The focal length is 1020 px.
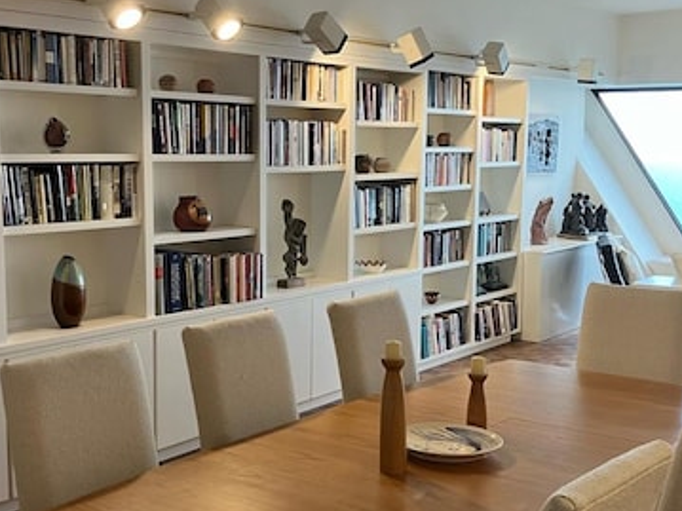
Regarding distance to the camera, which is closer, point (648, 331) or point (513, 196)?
point (648, 331)

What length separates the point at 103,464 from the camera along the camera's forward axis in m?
2.55

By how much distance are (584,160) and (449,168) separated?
241cm

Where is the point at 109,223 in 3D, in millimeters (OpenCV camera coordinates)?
(-980, -136, 4327)

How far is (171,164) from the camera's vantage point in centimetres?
496

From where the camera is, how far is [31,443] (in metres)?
2.41

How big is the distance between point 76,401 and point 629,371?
2.11 m

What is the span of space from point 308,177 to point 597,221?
323 cm

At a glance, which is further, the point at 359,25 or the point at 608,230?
the point at 608,230

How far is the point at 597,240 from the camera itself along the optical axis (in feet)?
24.2

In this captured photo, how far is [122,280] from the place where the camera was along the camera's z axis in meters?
4.59

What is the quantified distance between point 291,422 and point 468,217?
12.9 feet

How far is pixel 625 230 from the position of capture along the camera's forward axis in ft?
28.6

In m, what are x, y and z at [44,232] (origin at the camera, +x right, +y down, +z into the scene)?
(-1.21, -0.09, 4.19)

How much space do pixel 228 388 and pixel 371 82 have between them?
139 inches

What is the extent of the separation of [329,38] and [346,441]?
9.19ft

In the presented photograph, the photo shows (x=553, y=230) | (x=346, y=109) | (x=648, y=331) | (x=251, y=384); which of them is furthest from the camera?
(x=553, y=230)

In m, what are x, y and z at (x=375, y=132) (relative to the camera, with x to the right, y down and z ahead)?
(0.21, -0.76, 6.30)

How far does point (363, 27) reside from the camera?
5.69 m

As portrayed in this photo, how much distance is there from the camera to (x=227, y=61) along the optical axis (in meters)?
5.04

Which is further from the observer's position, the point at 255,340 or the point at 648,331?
the point at 648,331

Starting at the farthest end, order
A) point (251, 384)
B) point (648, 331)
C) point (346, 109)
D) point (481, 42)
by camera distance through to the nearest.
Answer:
1. point (481, 42)
2. point (346, 109)
3. point (648, 331)
4. point (251, 384)

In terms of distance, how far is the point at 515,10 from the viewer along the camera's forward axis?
710 cm
